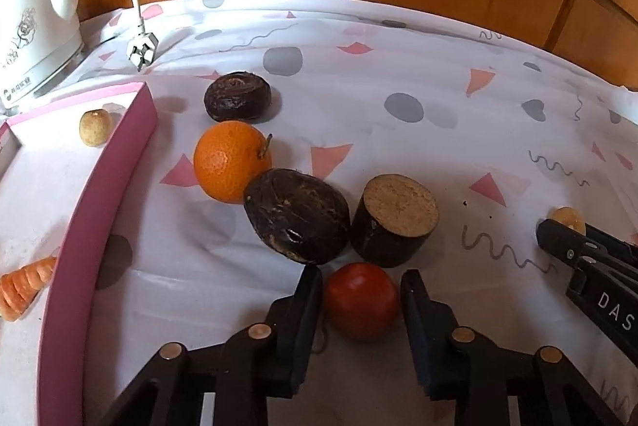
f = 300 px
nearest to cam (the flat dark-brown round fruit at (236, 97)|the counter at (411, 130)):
The flat dark-brown round fruit.
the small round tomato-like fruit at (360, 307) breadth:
2.8 cm.
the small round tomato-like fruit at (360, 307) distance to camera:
10.0 cm.
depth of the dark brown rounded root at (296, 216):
10.7 cm.
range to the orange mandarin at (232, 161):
11.8 cm.
